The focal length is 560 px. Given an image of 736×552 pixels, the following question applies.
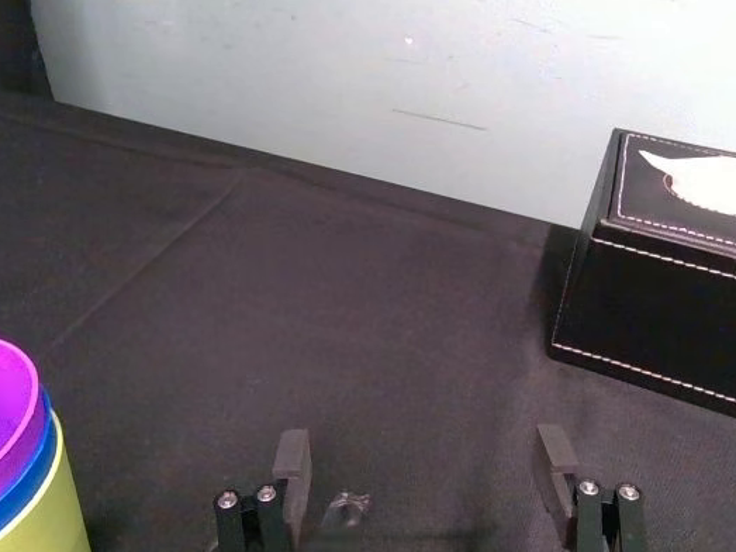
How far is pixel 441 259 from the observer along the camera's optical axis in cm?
39.4

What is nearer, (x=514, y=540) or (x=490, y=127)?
(x=514, y=540)

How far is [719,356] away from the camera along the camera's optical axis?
27.9 cm

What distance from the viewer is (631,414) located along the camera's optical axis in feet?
0.968

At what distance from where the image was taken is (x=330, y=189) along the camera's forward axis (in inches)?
18.09

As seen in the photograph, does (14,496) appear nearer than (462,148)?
Yes

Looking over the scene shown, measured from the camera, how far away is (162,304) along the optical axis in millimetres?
343

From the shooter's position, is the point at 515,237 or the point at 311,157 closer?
the point at 515,237

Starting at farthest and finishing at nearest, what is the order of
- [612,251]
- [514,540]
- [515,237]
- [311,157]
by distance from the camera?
[311,157] > [515,237] > [612,251] > [514,540]

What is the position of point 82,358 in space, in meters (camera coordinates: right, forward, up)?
(-0.155, 0.306, -0.045)

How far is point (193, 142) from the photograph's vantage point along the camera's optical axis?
512 mm

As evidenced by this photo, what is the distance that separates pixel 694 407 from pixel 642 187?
4.94 inches

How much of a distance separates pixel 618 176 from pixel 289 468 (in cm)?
23.9

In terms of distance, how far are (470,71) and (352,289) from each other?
41.2 centimetres

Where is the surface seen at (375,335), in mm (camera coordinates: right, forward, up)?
(4, 332, -36)

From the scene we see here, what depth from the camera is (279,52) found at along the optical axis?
0.746 meters

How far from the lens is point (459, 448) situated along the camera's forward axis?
273mm

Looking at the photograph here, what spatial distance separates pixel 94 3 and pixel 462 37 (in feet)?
1.816

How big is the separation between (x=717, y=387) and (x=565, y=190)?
447 millimetres

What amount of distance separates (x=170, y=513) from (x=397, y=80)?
593 mm

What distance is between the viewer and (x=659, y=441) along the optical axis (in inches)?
11.10

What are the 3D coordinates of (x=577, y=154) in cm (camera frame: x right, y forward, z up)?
(25.7, 66.6, 14.9)

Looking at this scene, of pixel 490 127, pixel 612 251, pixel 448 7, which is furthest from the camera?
pixel 490 127
